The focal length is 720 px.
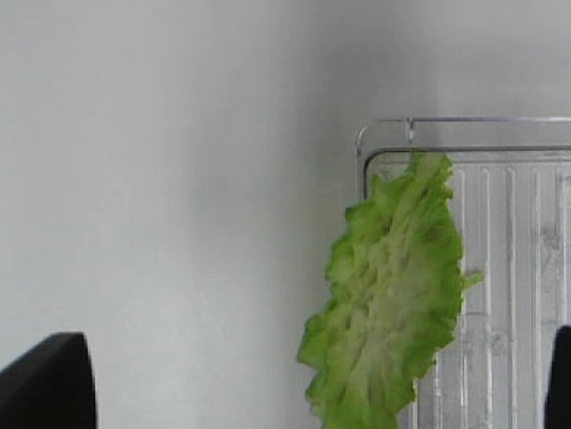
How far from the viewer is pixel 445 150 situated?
1.011 feet

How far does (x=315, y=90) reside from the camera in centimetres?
30.6

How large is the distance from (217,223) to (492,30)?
14.4 cm

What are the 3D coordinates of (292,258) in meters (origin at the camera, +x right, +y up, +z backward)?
(0.003, -0.019, -0.310)

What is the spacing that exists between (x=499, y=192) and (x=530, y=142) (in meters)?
0.03

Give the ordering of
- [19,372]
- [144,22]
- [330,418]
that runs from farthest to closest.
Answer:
1. [144,22]
2. [330,418]
3. [19,372]

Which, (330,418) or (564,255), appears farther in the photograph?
(564,255)

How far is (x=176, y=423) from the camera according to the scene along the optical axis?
0.31 m

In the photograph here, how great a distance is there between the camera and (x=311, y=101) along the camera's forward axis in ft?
1.00

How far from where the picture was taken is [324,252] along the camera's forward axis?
31.1cm

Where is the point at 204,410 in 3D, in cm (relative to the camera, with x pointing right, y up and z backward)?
(-3.4, -8.3, -31.4)

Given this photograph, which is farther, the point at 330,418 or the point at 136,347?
the point at 136,347

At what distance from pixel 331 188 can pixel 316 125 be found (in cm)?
2.8

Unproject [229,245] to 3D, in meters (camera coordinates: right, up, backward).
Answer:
(-0.024, -0.013, -0.309)

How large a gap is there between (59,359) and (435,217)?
8.30 inches

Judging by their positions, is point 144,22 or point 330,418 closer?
point 330,418

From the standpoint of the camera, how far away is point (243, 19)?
0.30m

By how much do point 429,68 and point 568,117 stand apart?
0.213 feet

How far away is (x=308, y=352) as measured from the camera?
23.3 centimetres

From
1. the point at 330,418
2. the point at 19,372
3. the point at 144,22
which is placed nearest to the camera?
the point at 19,372

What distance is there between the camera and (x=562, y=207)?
0.31 m

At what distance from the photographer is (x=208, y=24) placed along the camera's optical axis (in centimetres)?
30.3

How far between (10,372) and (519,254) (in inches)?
9.91
